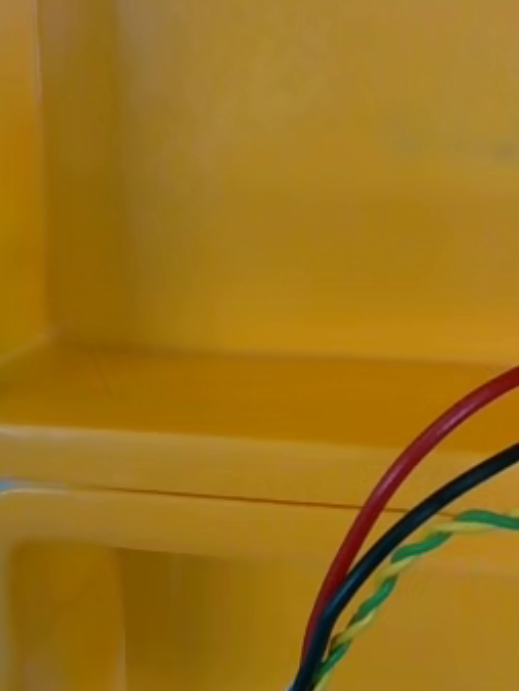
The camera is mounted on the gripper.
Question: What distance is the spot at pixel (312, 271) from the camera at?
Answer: Maybe 24.1 cm.

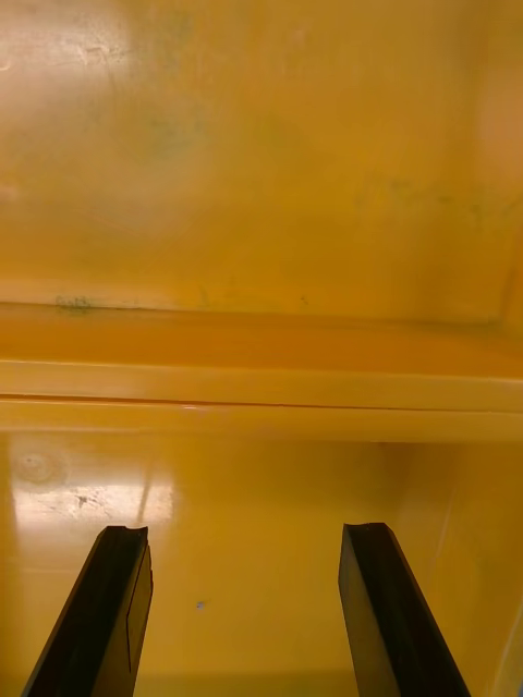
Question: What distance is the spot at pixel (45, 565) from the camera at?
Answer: Maybe 26.8 cm.

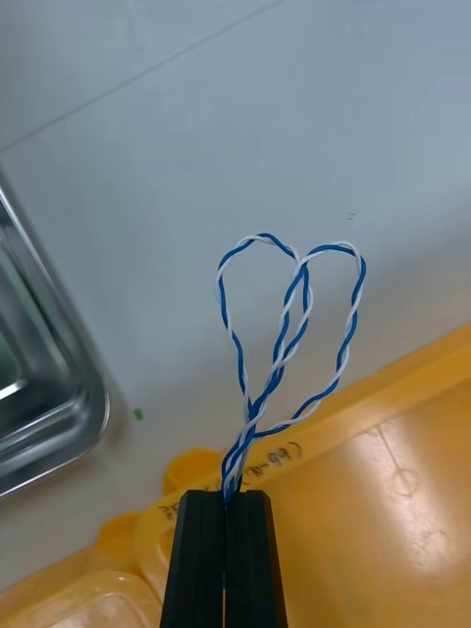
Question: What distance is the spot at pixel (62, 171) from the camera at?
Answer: Maybe 24.8 cm.

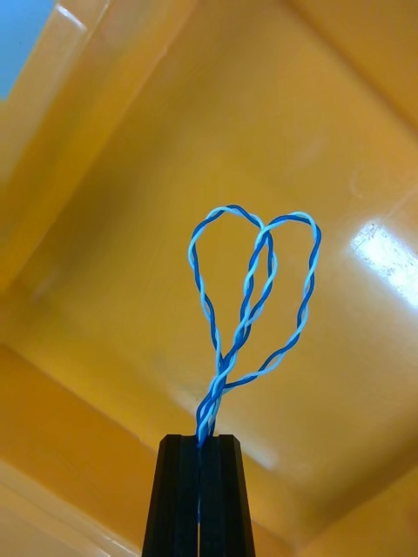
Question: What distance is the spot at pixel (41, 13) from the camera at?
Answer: Maybe 17.6 cm.

